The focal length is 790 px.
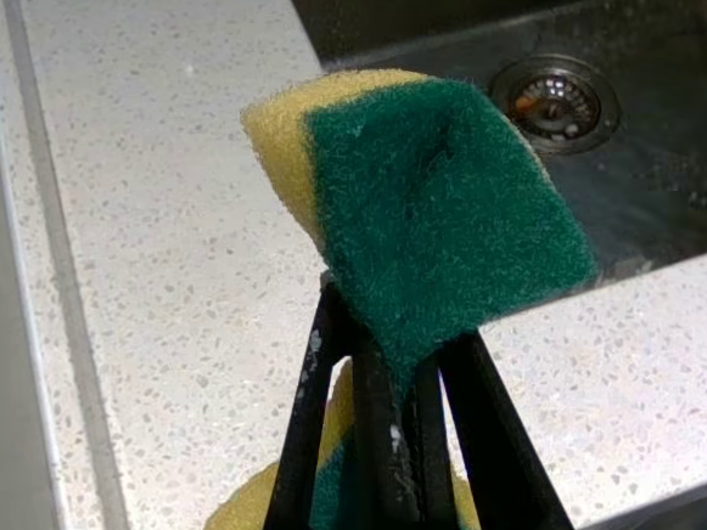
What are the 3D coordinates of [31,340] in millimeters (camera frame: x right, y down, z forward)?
(-135, 32, 323)

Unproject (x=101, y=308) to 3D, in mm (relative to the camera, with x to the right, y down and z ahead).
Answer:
(-124, 21, 382)

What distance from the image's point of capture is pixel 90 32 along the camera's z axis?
471 mm

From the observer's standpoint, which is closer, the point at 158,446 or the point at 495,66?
the point at 158,446

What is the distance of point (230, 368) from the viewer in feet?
1.22

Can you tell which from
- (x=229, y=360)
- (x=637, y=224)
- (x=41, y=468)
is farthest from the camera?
(x=637, y=224)

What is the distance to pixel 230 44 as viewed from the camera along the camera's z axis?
0.47 m

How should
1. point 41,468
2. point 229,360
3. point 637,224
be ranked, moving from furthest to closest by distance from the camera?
point 637,224 → point 229,360 → point 41,468

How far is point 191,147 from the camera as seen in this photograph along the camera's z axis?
43.3cm

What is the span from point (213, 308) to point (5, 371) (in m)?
0.12

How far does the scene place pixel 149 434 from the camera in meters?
0.35

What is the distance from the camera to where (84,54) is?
1.516 feet

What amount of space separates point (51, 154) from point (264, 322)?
0.500ft

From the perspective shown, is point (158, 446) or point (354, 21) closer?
point (158, 446)

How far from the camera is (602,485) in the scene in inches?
13.03

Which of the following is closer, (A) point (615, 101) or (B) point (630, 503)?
(B) point (630, 503)

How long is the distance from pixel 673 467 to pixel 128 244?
0.28 meters

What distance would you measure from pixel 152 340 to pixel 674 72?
0.60 metres

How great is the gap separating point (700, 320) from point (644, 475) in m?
0.09

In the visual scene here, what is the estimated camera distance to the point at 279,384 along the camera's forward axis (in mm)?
366

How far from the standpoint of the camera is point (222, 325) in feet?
1.25

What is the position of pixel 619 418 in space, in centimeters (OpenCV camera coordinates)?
(11.7, 6.8, 35.0)

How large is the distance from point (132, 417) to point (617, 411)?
0.22 meters
